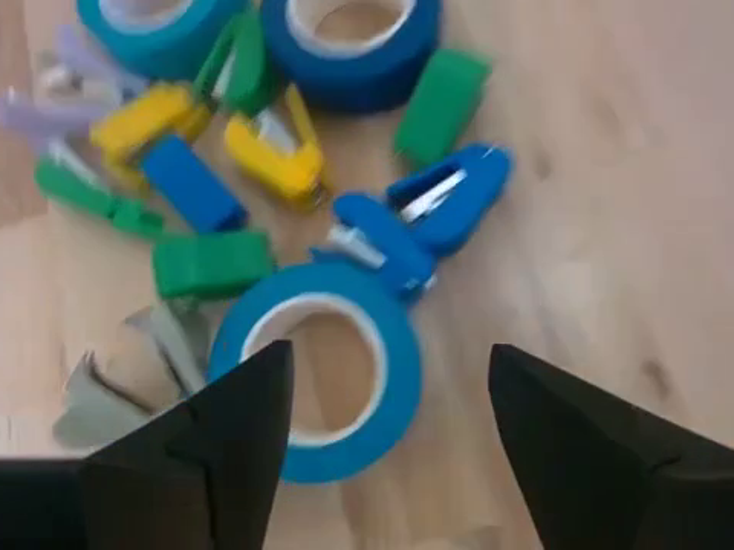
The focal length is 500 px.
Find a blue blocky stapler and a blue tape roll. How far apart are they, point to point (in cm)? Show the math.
Blue blocky stapler: pixel (193, 184), depth ≈ 16.6 cm
Blue tape roll: pixel (315, 367), depth ≈ 16.5 cm
Difference in the image plane ≈ 7.3 cm
Depth difference = 16.6 - 16.5 = 0.1 cm
Distance = √(difference in the image plane² + depth difference²) = √(7.3² + 0.1²) = 7.3 cm
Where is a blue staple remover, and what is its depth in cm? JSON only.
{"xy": [415, 214], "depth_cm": 15.5}
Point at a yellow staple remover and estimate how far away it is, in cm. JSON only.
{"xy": [277, 153], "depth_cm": 16.5}
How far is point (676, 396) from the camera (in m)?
0.145
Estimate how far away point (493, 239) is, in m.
0.164
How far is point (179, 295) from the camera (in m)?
0.156
